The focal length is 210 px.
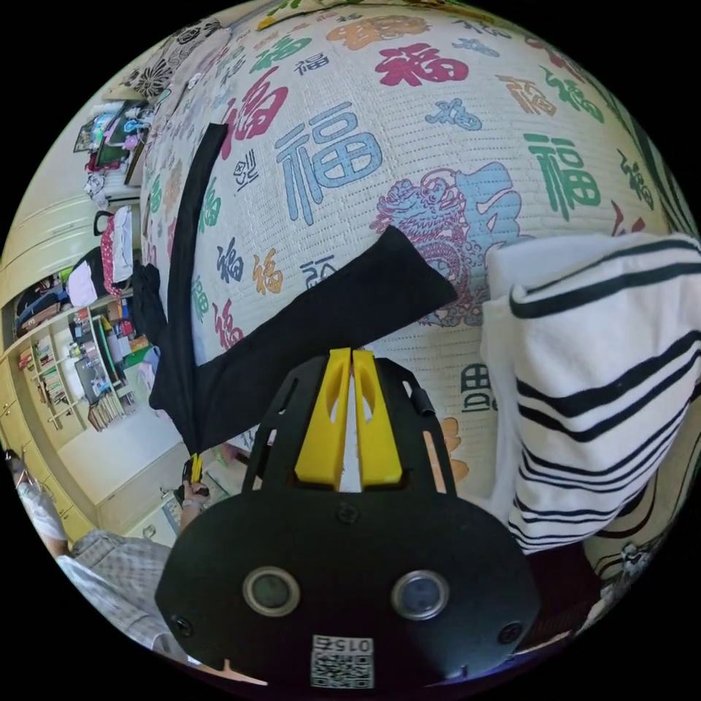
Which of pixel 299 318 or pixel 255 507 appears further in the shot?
pixel 299 318

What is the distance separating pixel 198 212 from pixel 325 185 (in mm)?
301

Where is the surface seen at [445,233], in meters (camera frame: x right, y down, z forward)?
(0.087, -0.116, 0.163)

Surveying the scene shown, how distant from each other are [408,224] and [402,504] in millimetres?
214

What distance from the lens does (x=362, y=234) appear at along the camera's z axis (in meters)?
0.195

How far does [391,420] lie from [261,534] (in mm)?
59

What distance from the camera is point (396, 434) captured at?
0.072 metres

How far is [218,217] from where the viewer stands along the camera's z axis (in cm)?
26.6

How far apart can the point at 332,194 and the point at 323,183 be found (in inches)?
0.83

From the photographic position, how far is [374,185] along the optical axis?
0.169 meters

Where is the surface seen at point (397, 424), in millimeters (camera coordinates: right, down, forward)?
(17, 26, 76)

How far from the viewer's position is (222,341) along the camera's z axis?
0.375 meters

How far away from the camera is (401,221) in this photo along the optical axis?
0.174 metres

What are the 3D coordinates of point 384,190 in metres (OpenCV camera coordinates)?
(0.032, -0.167, 0.168)

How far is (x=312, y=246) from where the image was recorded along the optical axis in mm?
222

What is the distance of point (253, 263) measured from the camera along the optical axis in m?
0.267

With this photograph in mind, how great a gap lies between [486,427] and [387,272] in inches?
8.66

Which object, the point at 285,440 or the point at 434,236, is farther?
the point at 434,236

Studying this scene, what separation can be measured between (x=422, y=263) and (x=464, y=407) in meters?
0.168

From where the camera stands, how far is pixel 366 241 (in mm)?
196

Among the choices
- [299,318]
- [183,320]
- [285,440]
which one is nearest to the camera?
[285,440]

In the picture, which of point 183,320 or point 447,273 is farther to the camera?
point 183,320

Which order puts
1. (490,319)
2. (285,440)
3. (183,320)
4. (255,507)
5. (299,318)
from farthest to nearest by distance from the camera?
(183,320)
(299,318)
(490,319)
(285,440)
(255,507)
